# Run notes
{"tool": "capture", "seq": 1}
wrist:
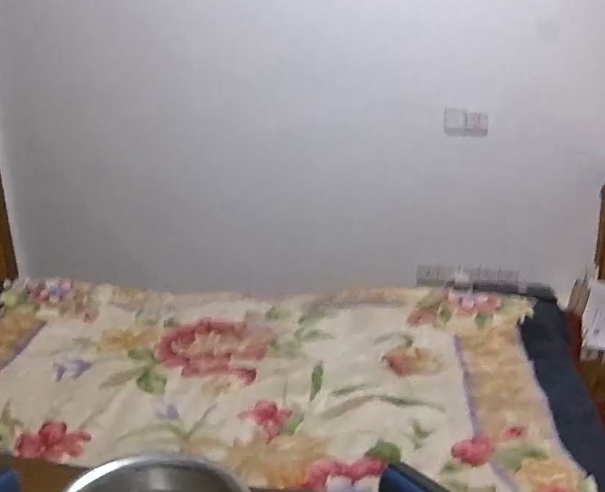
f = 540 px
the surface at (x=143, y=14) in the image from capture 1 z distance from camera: 6.3 feet.
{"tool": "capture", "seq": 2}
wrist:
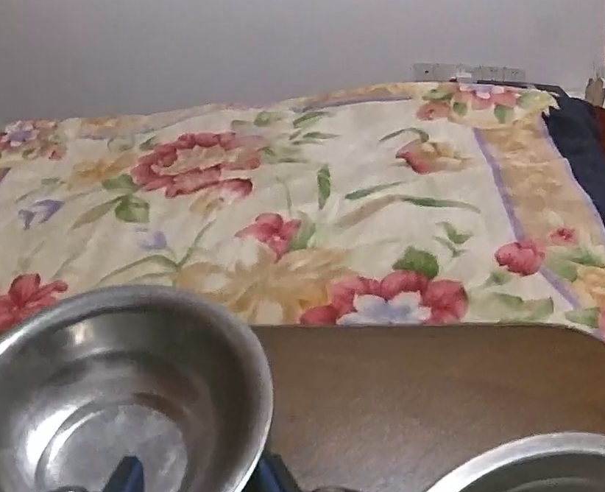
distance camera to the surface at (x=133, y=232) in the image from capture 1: 7.2 feet.
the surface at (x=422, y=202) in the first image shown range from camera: 6.7 feet.
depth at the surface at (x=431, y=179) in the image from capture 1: 6.6 feet.
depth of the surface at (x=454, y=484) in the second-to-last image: 2.4 feet.
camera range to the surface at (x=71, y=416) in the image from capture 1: 2.9 feet.
